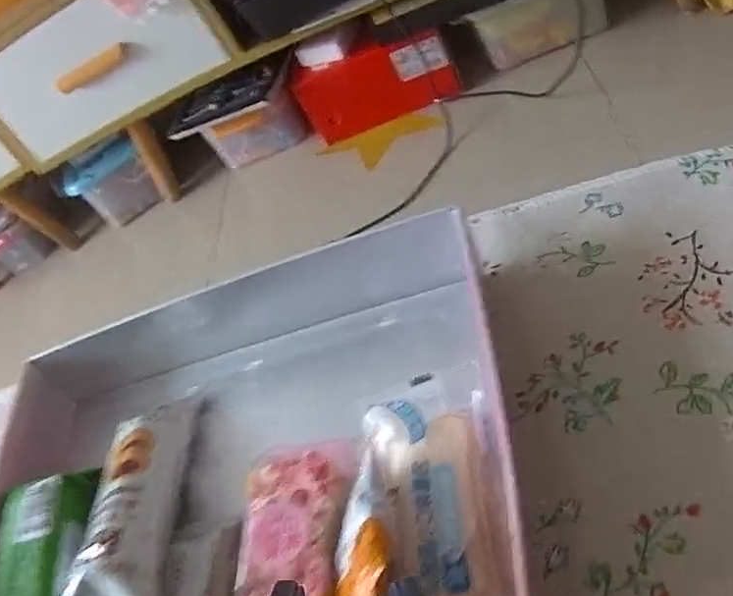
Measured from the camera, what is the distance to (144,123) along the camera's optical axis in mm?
1079

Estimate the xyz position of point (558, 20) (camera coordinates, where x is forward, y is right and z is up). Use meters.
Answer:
(0.972, 0.271, 0.403)

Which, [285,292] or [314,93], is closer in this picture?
[285,292]

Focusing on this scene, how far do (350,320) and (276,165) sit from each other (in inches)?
31.64

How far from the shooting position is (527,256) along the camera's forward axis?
0.337 m

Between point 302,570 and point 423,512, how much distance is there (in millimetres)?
47

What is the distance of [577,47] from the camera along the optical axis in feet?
3.275

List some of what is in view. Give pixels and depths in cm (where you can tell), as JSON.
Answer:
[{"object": "pink packet", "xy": [287, 530], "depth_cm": 25.6}, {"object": "green packet", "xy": [26, 568], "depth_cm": 27.2}, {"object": "white wafer pack", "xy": [130, 509], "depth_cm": 27.8}, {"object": "shallow pink box", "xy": [497, 372]}, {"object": "orange-and-white packet", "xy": [367, 558], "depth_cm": 21.9}]

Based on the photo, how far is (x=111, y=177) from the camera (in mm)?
1142

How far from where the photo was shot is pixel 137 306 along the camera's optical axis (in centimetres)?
104.0

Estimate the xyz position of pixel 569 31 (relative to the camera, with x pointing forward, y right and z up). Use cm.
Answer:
(98.7, 29.0, 39.2)

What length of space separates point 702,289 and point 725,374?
0.146 ft

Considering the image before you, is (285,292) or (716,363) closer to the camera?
(716,363)

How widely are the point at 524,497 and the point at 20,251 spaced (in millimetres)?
1215

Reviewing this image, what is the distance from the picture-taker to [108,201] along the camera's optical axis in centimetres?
117.5

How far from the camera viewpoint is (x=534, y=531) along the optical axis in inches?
9.84

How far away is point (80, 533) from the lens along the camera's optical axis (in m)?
0.288

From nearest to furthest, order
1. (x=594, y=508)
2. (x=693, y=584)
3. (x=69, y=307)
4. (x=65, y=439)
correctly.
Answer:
1. (x=693, y=584)
2. (x=594, y=508)
3. (x=65, y=439)
4. (x=69, y=307)
